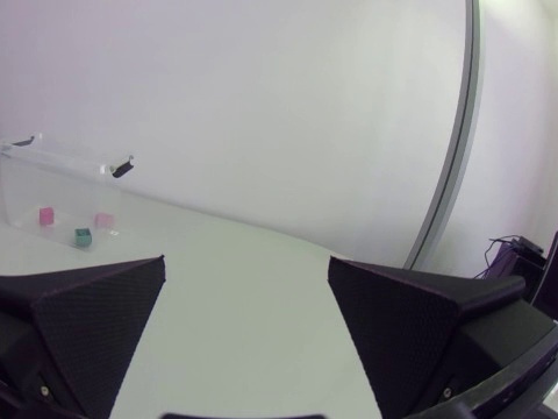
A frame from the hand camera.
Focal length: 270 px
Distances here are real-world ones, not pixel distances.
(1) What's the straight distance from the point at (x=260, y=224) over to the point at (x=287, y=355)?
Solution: 51.4 centimeters
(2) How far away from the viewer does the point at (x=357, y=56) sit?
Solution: 69.6 centimeters
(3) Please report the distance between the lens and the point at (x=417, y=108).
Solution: 77.2 centimeters
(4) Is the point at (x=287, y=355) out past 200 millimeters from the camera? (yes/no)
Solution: yes
